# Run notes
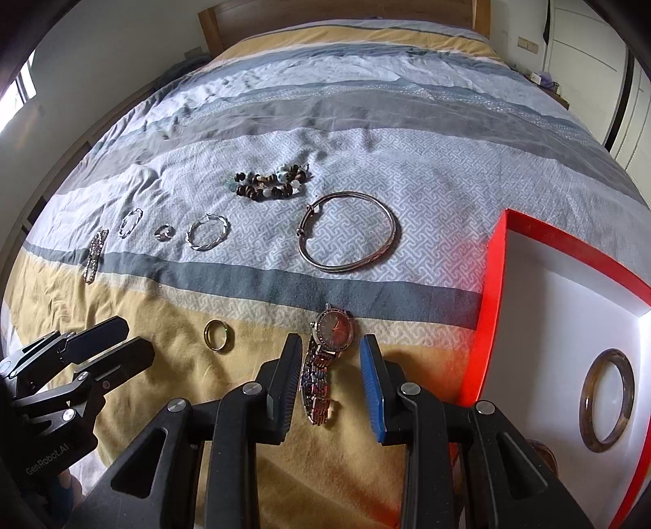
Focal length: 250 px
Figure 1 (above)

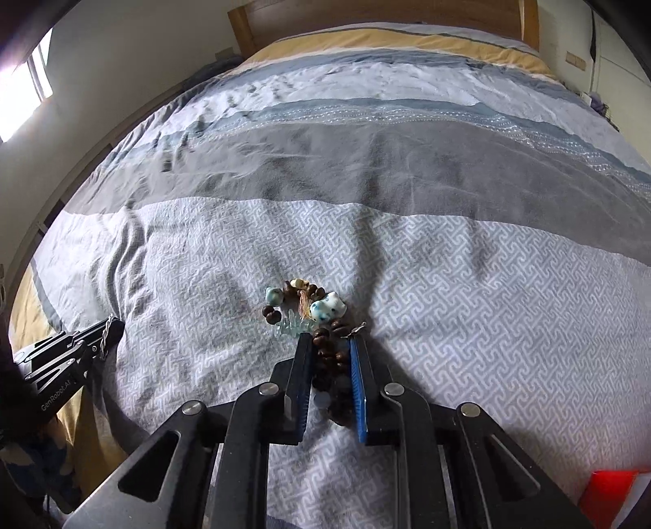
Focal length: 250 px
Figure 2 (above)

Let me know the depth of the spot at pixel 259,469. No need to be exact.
Roughly 45 mm from the viewpoint.
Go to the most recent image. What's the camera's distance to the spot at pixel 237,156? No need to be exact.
The depth is 235 mm.
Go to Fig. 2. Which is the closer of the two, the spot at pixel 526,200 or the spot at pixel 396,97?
Looks like the spot at pixel 526,200.
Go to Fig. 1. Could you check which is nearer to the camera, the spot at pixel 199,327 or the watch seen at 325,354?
The watch seen at 325,354 is nearer the lens.
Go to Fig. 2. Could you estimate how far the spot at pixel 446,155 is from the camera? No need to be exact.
Roughly 177 mm from the viewpoint.
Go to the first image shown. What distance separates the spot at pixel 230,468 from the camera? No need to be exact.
Its depth is about 43 mm.
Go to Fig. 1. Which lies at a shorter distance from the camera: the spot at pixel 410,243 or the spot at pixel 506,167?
It looks like the spot at pixel 410,243 is nearer.
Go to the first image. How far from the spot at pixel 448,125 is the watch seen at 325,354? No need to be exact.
About 279 mm, straight-line.
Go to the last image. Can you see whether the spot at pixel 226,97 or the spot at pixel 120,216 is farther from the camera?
The spot at pixel 226,97 is the farther one.
